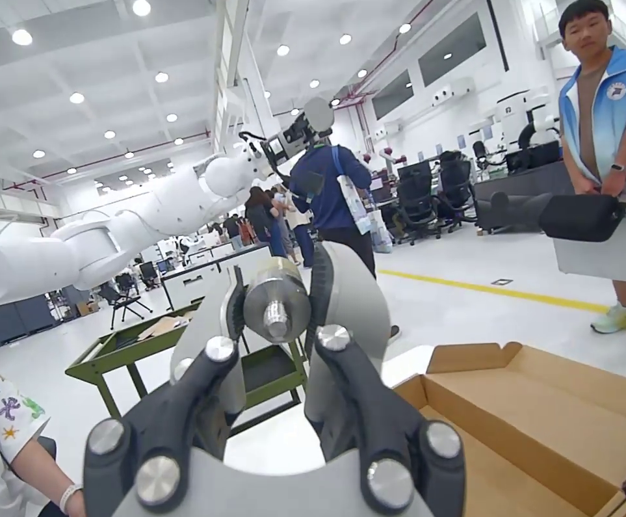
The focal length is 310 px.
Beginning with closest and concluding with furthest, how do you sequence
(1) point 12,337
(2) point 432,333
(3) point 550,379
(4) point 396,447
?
(4) point 396,447
(3) point 550,379
(2) point 432,333
(1) point 12,337

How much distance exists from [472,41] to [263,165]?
19.892 feet

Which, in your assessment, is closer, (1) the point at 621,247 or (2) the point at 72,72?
(1) the point at 621,247

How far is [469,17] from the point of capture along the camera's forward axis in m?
4.883

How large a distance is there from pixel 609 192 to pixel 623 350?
0.686m

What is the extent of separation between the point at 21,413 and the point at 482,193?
13.010ft

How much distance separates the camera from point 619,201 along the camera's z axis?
45.43 inches

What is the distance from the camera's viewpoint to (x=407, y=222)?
14.241 ft

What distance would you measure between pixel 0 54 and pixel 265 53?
3319mm

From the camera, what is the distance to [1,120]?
398.1cm

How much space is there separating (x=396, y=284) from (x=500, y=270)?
2.816 feet

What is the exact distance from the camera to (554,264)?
2.336m

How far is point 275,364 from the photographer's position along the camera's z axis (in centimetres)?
127.3

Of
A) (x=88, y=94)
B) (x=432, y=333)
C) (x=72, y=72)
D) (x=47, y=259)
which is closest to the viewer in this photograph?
(x=47, y=259)

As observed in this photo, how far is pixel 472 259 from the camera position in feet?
9.827

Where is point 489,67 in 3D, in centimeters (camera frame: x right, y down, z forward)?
(271.1, -293.0, 484.4)

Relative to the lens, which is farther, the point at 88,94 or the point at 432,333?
the point at 88,94

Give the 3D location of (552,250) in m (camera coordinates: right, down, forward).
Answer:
(1.950, -0.065, 2.592)

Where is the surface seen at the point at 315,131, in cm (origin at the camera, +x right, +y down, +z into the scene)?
(0.2, -23.9, 58.9)

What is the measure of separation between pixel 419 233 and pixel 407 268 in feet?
4.463

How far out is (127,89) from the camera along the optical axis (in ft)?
14.901

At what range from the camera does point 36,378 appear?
3197 millimetres

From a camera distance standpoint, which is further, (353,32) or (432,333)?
(353,32)
